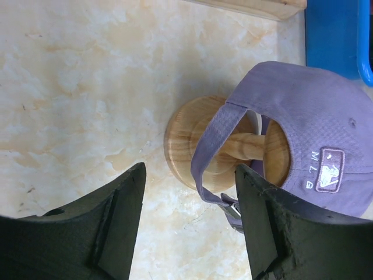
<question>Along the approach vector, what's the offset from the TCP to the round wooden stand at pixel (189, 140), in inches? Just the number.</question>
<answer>5.3</answer>
